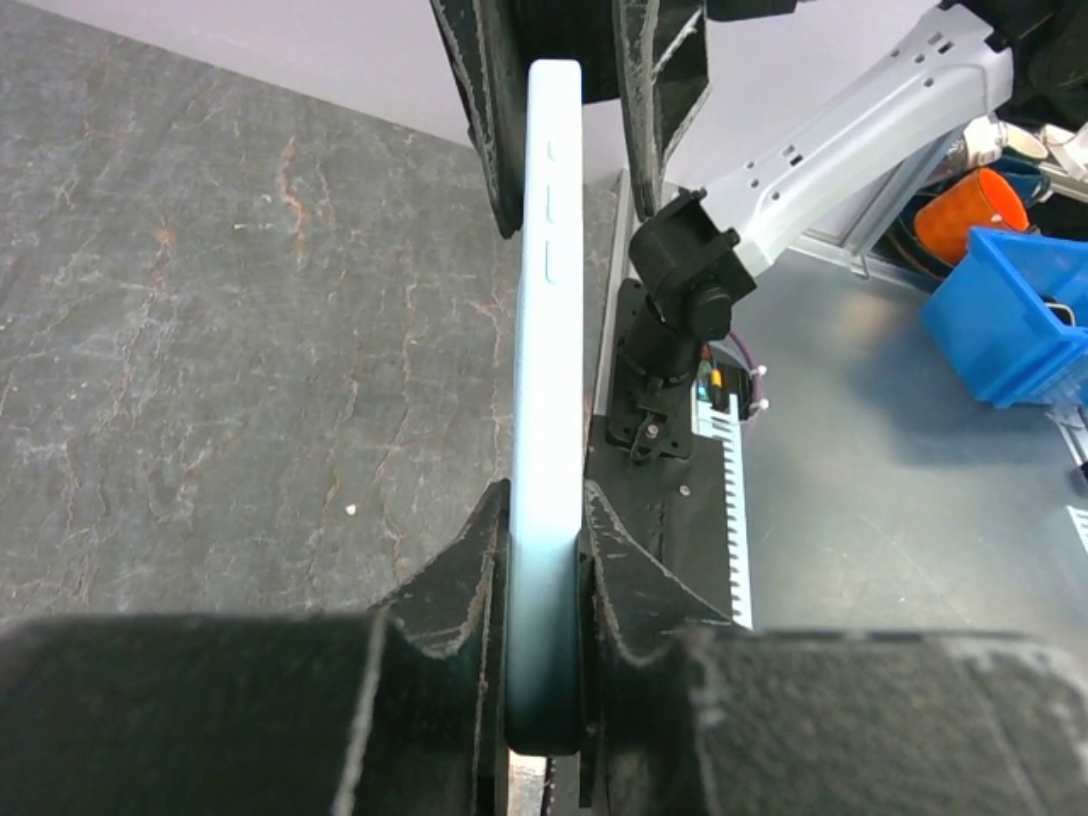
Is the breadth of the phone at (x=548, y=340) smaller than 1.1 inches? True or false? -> true
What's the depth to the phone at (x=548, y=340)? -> 12 centimetres
